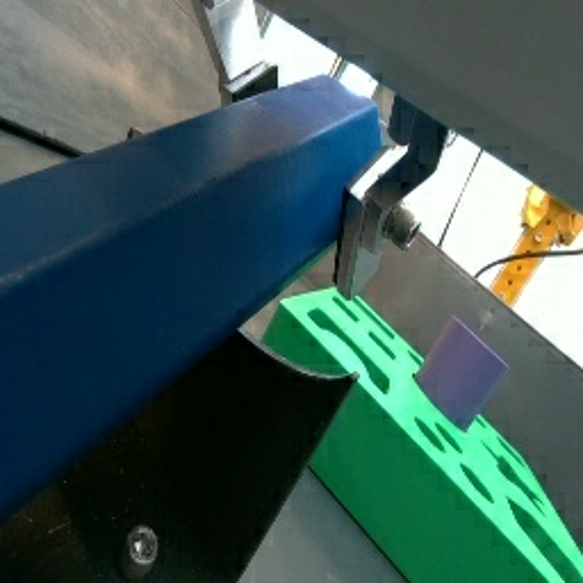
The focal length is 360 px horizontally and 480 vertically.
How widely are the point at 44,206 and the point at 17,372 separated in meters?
0.025

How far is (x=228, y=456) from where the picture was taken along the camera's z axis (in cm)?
11.9

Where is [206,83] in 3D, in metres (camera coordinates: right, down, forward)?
(-0.110, -0.218, 0.492)

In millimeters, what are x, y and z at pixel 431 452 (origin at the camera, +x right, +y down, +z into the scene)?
(79, 65, 191)

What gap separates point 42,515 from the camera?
0.316 ft

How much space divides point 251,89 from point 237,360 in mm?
81

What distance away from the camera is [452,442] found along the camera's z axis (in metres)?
0.242

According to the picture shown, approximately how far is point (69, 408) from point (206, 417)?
0.056 meters

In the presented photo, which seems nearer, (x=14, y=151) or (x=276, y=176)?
(x=276, y=176)

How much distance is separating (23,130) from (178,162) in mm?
263

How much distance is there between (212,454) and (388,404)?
11.5cm

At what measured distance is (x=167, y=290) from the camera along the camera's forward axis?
0.082 meters

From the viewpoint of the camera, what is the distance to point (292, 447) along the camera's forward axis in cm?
11.0

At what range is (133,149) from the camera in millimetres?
88

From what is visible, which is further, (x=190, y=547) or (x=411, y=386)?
(x=411, y=386)

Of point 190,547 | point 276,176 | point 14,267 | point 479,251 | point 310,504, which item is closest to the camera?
point 14,267

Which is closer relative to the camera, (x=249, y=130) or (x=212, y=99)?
(x=249, y=130)

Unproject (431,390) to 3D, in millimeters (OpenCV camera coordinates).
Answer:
(114, 58, 275)

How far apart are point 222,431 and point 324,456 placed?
102 mm

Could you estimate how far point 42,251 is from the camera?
0.063 meters

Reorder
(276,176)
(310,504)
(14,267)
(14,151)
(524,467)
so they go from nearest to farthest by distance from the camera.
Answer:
(14,267) < (276,176) < (310,504) < (14,151) < (524,467)

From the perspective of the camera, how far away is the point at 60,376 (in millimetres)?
68

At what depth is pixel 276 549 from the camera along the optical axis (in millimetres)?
151
